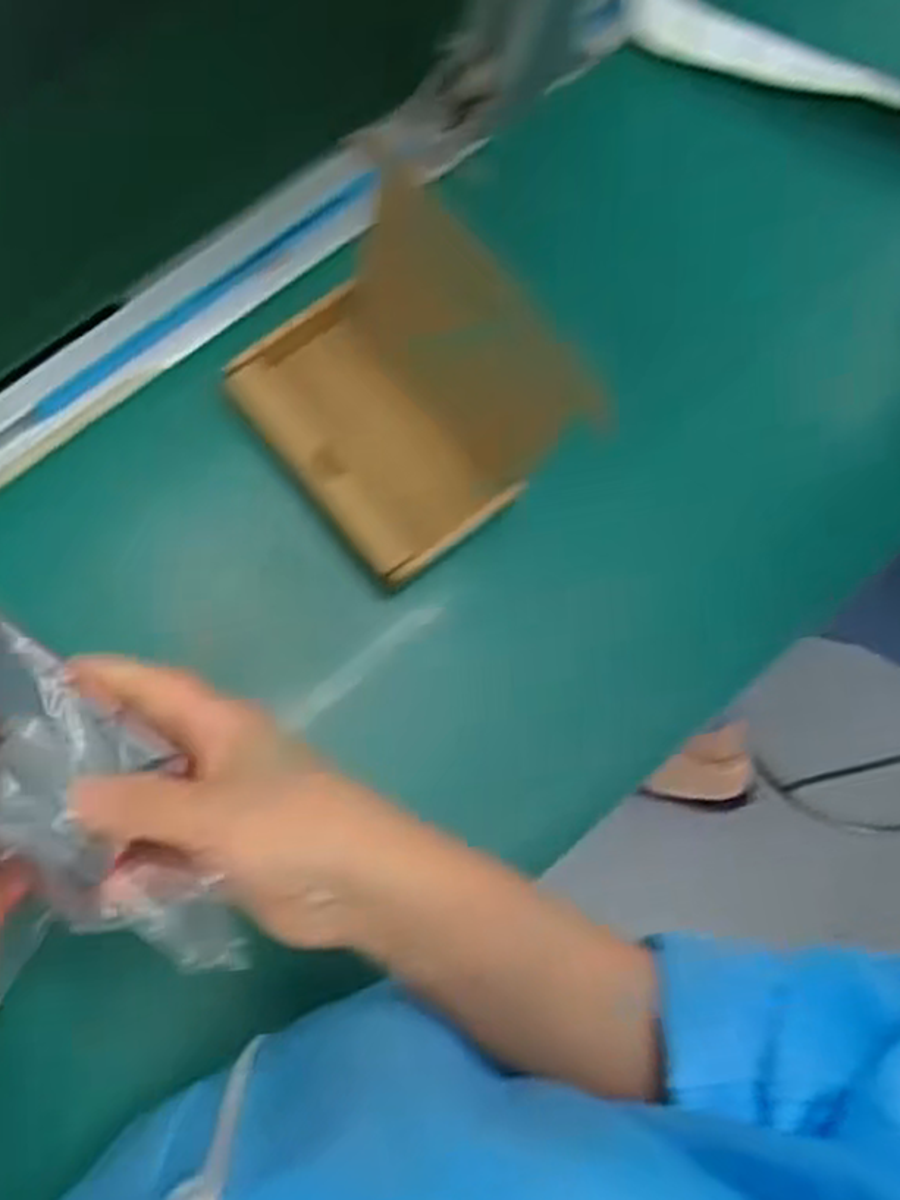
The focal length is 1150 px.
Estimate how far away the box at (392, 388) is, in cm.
50.8
